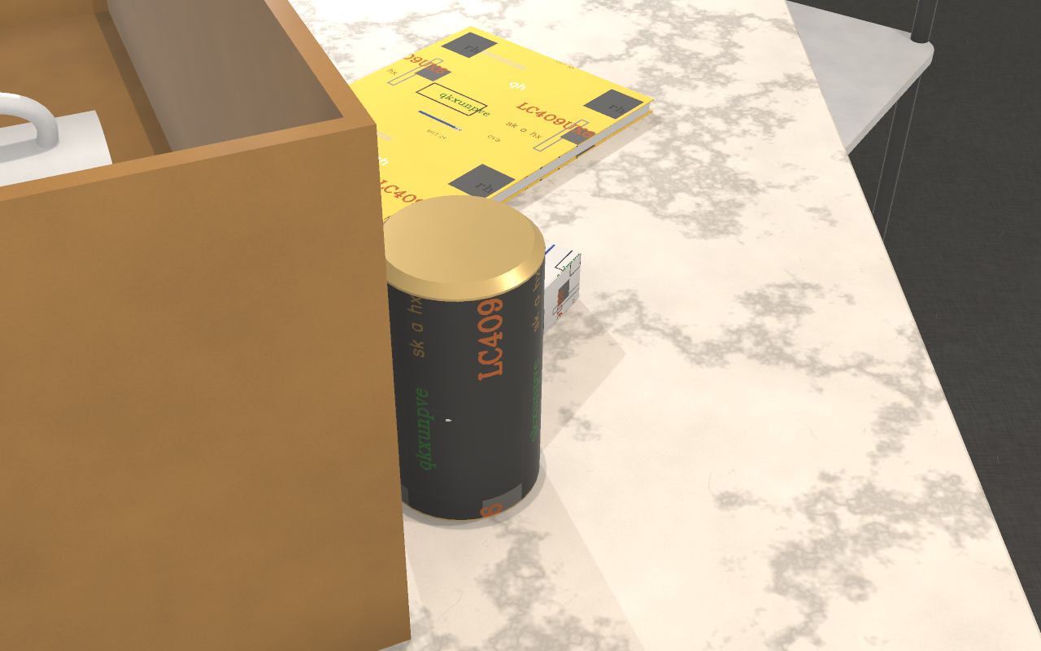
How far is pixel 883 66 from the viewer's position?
6.250 feet

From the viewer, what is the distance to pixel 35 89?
31.96 inches

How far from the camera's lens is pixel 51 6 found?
884 millimetres

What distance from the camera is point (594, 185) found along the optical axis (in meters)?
0.735

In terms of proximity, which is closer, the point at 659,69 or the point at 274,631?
the point at 274,631

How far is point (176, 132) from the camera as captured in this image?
709 mm

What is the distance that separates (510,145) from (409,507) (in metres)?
0.288

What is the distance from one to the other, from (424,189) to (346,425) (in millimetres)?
325

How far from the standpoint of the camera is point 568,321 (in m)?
0.636

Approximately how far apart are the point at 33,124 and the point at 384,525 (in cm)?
32.3

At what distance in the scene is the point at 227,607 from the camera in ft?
1.417

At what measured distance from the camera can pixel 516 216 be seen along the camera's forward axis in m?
0.489

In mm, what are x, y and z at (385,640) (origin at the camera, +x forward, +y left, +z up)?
(478, 50, -117)

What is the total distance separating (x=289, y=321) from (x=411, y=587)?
168 mm

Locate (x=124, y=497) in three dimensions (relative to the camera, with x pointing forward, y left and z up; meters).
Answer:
(0.386, 0.119, -0.052)

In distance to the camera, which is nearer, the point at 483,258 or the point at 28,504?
the point at 28,504

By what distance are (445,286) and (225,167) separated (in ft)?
0.435

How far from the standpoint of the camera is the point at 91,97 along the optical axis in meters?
0.804

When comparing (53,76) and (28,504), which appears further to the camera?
(53,76)

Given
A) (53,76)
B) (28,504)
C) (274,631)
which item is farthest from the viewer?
(53,76)

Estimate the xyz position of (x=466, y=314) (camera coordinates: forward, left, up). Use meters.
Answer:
(0.459, 0.019, 0.004)

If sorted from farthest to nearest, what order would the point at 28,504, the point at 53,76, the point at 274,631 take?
the point at 53,76
the point at 274,631
the point at 28,504

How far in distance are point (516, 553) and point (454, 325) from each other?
11.0cm
